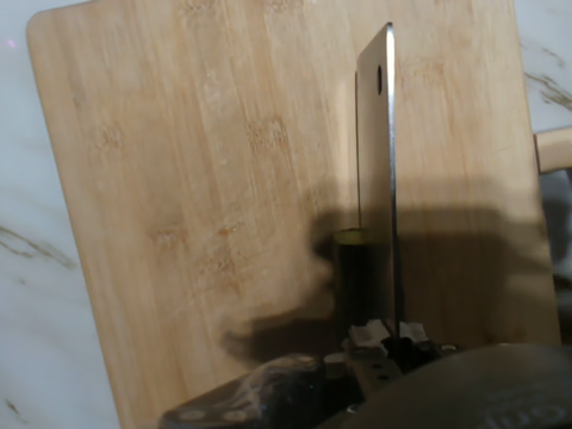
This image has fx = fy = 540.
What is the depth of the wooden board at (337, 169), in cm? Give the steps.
Actual size ~ 23.2 cm
Opposite edges: (72, 222), (529, 131)
Size in pixels = sqrt((529 - 72)**2 + (222 - 131)**2) = 466 px
Distance from the camera = focal length * actual size / size in pixels = 540 * 23.2 / 466 = 26.9 cm
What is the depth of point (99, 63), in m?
0.265
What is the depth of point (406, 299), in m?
0.277
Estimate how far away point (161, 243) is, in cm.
27.7
